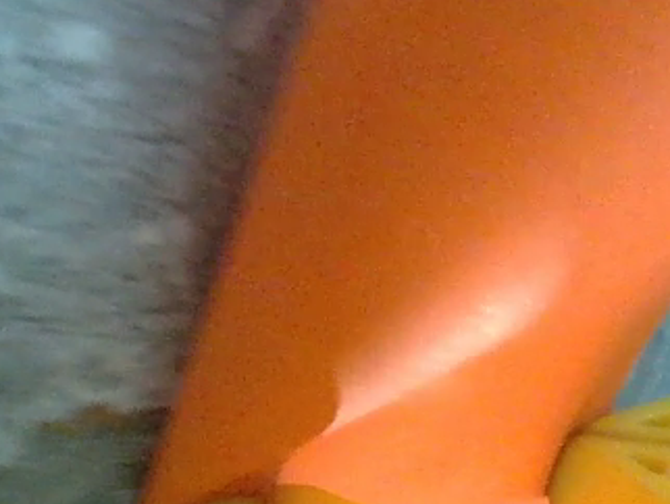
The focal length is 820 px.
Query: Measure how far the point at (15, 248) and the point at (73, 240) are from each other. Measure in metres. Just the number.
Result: 0.005
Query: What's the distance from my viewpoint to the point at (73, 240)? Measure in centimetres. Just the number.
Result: 6.2
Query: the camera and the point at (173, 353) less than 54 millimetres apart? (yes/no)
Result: No.
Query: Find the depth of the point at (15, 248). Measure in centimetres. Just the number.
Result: 5.8
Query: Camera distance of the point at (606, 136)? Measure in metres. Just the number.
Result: 0.101
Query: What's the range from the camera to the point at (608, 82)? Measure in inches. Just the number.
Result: 3.8
